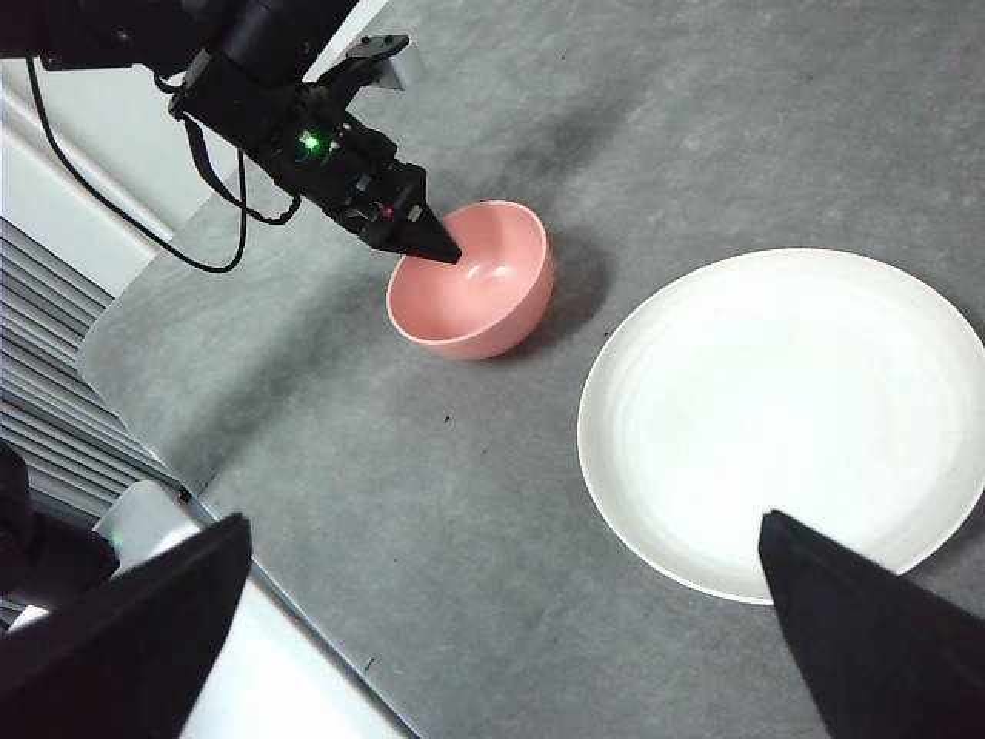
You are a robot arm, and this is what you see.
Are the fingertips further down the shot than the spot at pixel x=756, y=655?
No.
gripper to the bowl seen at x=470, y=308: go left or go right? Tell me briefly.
Looks like left.
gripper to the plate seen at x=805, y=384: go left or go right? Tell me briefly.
Looks like right.
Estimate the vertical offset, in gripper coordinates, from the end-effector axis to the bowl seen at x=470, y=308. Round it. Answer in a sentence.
Shift 7 cm down.
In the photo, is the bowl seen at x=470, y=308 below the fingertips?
No.
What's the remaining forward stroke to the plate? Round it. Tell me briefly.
24 cm more.
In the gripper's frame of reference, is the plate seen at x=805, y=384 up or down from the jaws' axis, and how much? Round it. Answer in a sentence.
Shift 7 cm down.
